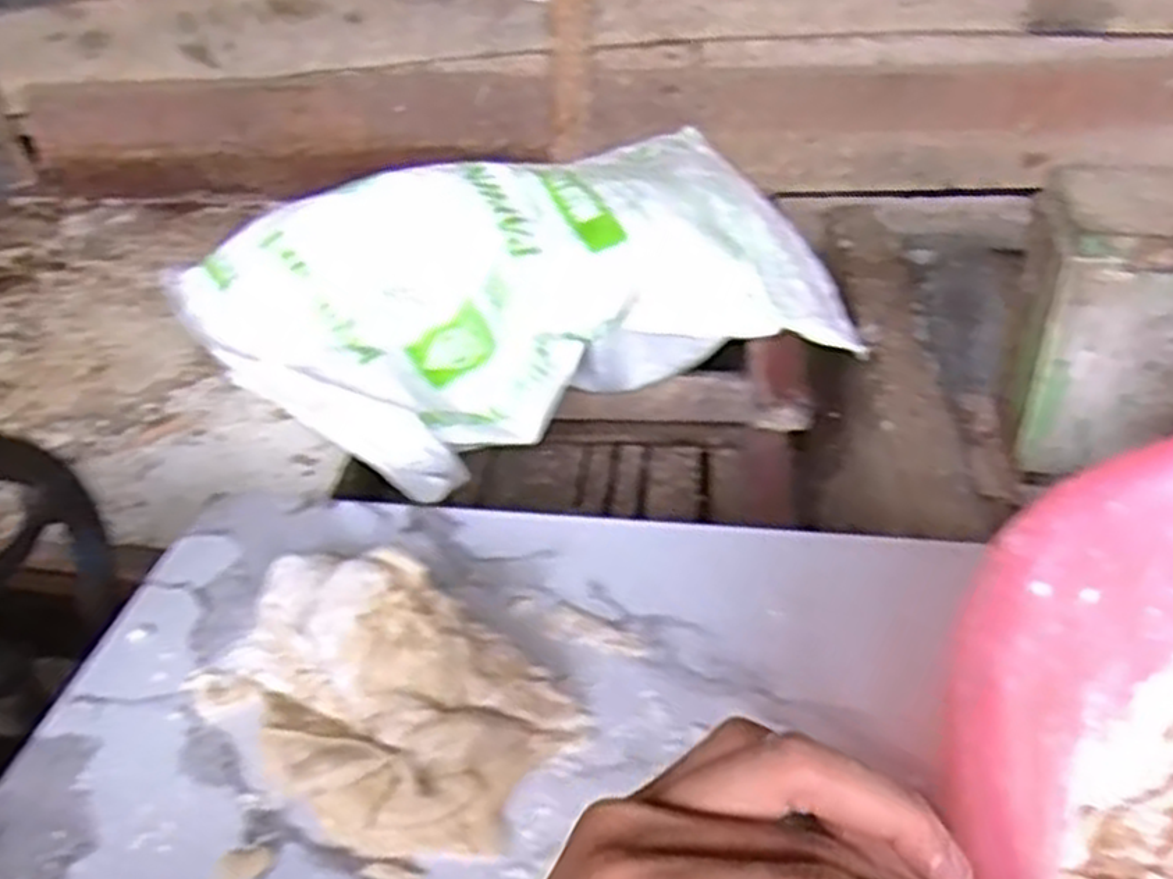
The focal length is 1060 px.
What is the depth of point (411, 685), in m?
0.476
